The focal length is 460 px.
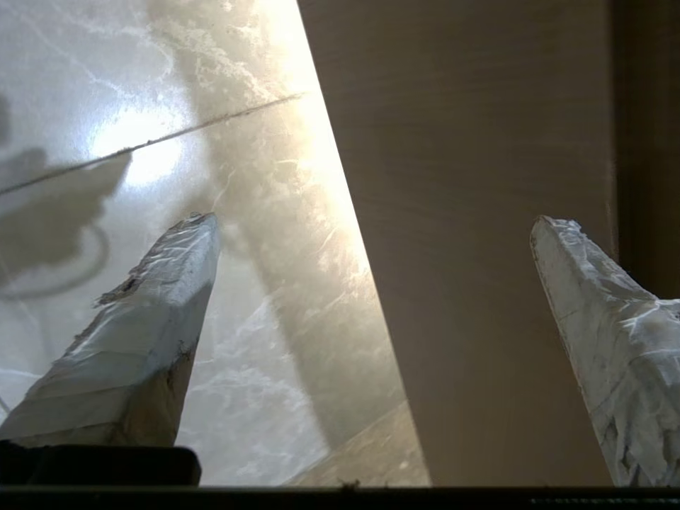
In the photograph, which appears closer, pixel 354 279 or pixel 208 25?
pixel 208 25

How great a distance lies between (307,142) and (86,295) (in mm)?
313

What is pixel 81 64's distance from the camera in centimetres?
44.7

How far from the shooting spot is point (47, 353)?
48.9 centimetres

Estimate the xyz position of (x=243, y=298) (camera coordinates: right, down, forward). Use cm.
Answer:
(-12.4, 5.6, 59.2)

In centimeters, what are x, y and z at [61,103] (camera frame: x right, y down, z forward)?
(-27.1, -14.7, 44.5)

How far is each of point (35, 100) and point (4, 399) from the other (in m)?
0.307

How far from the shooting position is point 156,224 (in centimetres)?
51.8

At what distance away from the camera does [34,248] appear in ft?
1.512

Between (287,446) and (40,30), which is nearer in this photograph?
(40,30)

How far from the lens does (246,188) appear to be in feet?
1.838

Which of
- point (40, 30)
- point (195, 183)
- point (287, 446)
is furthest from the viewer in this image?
point (287, 446)

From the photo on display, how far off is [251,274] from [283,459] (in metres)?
0.294

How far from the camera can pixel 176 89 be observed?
0.492 metres

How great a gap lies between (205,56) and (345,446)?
1.956ft

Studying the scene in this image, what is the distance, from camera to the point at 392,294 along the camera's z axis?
16.95 inches

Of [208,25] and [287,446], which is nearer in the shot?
[208,25]

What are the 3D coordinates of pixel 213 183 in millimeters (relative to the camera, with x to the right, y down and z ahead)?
(-148, -83, 537)

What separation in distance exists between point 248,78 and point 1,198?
0.280 m

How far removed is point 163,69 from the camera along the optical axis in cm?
48.2

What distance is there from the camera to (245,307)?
597 millimetres

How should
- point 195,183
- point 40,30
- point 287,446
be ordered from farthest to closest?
point 287,446 → point 195,183 → point 40,30

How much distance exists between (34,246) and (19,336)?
0.097 meters
